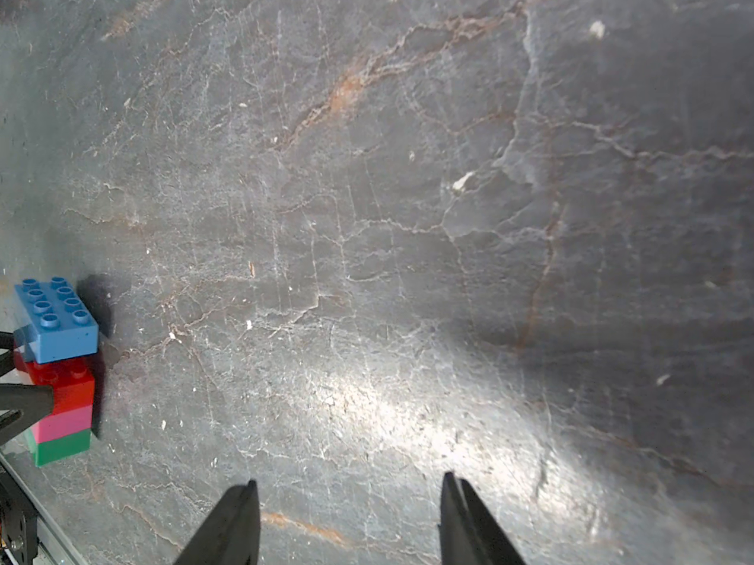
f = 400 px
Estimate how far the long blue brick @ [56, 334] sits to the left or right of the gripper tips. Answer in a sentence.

The TCP must translate sideways to align with the long blue brick @ [56, 334], by 18.1 cm to the left.

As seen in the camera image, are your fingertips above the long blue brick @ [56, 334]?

No.

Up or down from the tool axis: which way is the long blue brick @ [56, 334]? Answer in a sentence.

In the tool frame, pointing straight at the long blue brick @ [56, 334] requires the gripper to move down.

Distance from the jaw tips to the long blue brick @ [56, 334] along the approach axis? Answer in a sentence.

The fingertips would draw even with the long blue brick @ [56, 334] after a forward move of 14.8 cm.

